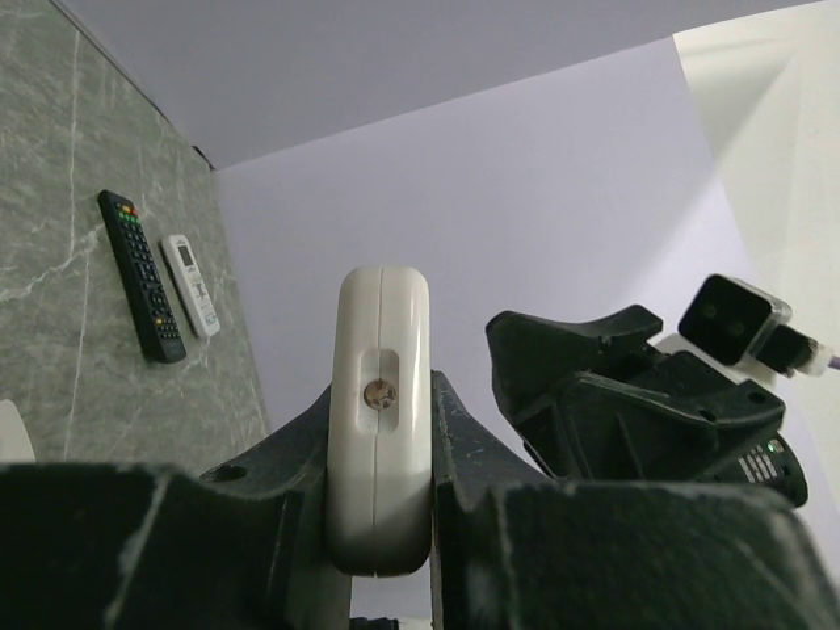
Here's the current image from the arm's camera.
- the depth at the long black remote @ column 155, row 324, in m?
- The depth is 0.511 m.
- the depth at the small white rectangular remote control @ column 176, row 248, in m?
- The depth is 0.619 m.
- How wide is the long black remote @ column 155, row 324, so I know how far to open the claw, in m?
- 0.037 m, roughly.
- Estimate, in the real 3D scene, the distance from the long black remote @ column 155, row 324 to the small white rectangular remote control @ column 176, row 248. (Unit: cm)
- My estimate is 14.4 cm.
